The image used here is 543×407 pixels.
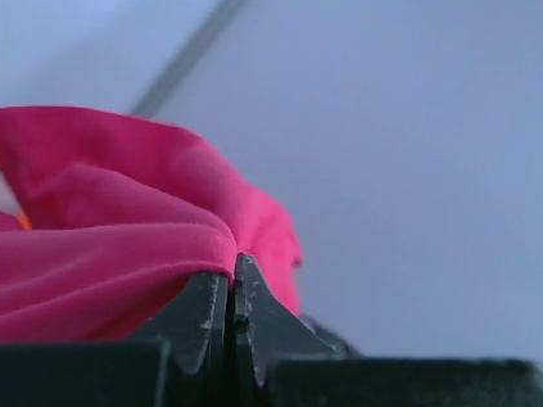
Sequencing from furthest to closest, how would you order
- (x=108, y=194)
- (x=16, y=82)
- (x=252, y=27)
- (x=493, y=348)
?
1. (x=252, y=27)
2. (x=493, y=348)
3. (x=16, y=82)
4. (x=108, y=194)

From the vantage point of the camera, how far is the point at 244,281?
0.12 metres

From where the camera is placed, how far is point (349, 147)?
91.1 cm

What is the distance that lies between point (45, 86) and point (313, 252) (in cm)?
54.1

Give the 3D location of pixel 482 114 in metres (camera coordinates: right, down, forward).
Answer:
(0.349, -0.147, 0.851)

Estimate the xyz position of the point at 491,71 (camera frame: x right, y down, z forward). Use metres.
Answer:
(0.361, -0.219, 0.844)

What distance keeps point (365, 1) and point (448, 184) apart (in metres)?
0.35

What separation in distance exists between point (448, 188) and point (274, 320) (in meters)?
0.83

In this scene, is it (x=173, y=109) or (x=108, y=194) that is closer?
(x=108, y=194)

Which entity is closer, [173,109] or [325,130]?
[325,130]

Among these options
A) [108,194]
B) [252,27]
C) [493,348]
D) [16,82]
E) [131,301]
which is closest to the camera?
[131,301]

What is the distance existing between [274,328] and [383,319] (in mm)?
850

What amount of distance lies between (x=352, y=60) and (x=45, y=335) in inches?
33.71

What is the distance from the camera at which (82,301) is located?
12.1 centimetres

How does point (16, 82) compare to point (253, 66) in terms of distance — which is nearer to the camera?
point (16, 82)

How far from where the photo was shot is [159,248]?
13.1 centimetres

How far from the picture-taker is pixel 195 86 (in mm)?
992

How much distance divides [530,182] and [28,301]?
0.86m

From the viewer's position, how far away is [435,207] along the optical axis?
2.875 ft

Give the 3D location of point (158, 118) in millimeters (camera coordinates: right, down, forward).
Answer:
(-235, -175, 1022)

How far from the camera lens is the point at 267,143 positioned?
37.62 inches

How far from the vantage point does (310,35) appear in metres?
0.92

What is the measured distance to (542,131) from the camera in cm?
83.1
